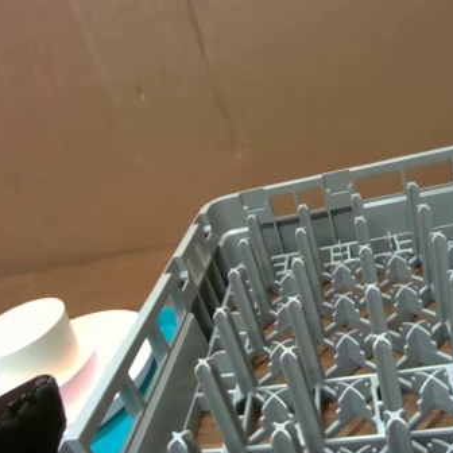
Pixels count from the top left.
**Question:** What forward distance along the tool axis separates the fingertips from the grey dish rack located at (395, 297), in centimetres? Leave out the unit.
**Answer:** 25.3

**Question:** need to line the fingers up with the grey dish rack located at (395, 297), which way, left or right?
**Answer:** right

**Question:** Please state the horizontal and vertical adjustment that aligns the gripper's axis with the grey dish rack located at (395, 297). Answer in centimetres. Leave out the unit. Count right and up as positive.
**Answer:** 10.7, -13.0

